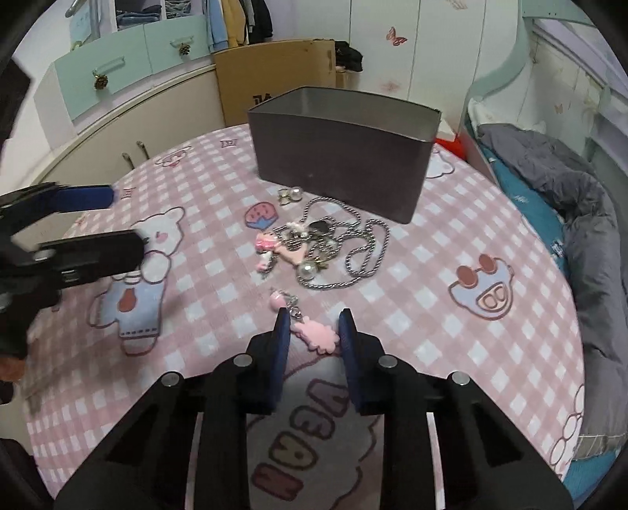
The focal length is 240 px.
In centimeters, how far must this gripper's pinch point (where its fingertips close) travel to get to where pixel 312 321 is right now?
0.3

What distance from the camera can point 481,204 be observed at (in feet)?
0.613

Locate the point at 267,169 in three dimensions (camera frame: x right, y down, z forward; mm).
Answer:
(-41, -77, 203)

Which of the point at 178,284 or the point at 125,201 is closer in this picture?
the point at 178,284

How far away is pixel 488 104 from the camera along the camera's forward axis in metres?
0.984

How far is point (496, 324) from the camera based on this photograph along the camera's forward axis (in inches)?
4.67

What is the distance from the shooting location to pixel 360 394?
0.221ft

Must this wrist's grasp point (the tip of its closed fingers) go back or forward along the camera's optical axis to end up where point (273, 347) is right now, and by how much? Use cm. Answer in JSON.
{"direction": "back", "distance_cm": 4.0}

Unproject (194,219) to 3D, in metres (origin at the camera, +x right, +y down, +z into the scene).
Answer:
(-0.101, -0.031, 0.186)

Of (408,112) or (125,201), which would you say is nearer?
(408,112)

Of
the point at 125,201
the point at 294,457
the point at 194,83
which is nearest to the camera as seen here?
the point at 294,457

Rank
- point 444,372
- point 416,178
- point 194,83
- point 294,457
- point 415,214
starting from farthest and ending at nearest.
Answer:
point 194,83, point 415,214, point 416,178, point 444,372, point 294,457

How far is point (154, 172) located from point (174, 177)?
50 millimetres

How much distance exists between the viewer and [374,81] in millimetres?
1195

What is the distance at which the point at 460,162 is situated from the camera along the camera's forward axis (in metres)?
0.230

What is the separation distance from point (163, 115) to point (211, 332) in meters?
0.865

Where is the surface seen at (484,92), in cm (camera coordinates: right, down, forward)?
(105.2, -100.7, 95.1)

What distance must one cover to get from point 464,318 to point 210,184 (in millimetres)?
240

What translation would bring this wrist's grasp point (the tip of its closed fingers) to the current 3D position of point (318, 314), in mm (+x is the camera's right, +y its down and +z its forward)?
(2, -4, 3)

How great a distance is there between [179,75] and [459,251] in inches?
45.13

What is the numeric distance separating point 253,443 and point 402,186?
0.570 ft

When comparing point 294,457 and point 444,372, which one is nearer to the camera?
point 294,457

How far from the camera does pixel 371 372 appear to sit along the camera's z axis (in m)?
0.076

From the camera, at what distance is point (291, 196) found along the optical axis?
19.0 cm

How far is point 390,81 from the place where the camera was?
45.71 inches

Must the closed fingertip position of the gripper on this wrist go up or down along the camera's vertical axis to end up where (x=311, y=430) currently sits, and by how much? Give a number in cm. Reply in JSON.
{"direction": "down", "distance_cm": 4.6}

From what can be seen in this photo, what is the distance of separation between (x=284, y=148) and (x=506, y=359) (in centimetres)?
21.7
